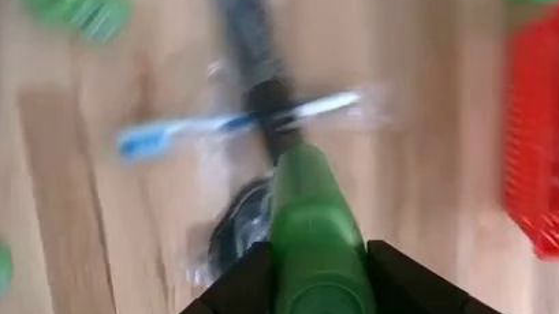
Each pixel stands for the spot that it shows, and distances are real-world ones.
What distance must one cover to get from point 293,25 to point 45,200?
206 millimetres

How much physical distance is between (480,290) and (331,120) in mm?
180

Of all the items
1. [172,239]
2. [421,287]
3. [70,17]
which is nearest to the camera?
[421,287]

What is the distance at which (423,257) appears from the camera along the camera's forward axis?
0.33 meters

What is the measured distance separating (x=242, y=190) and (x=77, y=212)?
115 millimetres

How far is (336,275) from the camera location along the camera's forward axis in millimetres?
83

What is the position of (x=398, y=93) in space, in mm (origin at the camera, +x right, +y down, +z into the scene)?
(83, -44, 312)

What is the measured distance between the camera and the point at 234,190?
0.31 m

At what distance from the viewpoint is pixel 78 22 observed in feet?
0.94

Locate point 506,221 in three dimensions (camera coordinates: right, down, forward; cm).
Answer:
(17.2, 4.9, 33.3)

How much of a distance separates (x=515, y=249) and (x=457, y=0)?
0.19 m

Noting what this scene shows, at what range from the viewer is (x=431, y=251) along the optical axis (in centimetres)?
33.2

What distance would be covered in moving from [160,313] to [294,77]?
0.20 meters

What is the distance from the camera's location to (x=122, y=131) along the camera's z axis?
300mm

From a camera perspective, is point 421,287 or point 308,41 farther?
point 308,41

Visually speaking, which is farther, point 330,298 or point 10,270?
point 10,270

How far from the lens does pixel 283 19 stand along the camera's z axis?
29.8 cm

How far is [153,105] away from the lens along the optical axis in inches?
11.75

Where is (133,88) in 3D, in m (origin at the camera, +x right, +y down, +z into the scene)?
(-0.097, -0.045, 0.296)

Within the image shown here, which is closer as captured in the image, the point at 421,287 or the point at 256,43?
the point at 421,287

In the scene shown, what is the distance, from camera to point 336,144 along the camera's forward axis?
31.3cm

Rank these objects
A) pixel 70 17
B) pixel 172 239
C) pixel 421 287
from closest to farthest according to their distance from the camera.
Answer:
pixel 421 287, pixel 70 17, pixel 172 239

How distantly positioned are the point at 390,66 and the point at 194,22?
135mm
